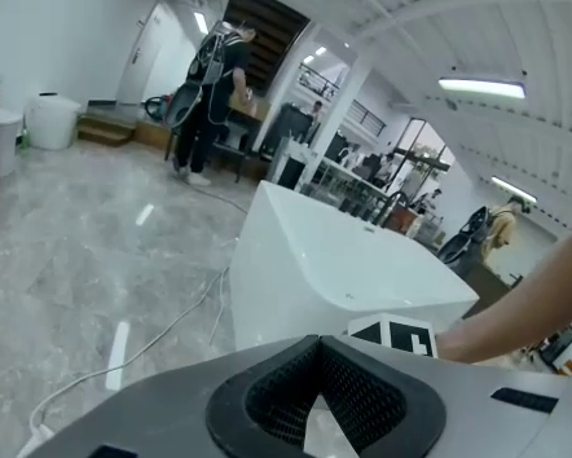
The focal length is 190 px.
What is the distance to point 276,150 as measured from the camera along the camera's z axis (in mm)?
2939

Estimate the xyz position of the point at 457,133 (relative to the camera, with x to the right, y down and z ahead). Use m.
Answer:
(3.486, -2.087, 2.965)

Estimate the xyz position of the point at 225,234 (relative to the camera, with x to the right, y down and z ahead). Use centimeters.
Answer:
(-44.8, 4.1, 145.1)

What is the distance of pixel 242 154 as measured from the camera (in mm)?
2546

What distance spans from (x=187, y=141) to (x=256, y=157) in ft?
4.149

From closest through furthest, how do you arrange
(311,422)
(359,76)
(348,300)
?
1. (348,300)
2. (311,422)
3. (359,76)

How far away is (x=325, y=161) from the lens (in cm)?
309.1

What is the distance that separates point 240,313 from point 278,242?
42.0 cm

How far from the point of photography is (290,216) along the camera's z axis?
670 millimetres

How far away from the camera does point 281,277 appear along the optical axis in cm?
50.9

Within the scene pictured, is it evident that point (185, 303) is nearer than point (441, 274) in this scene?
Yes

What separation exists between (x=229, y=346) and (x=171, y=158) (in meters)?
2.492

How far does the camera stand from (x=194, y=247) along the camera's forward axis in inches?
46.51

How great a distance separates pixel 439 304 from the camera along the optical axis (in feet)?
1.865

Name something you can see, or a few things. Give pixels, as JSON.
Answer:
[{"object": "bathtub", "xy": [335, 260]}]

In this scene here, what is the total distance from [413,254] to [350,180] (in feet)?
8.084

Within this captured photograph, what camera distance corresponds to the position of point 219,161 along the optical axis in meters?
2.850
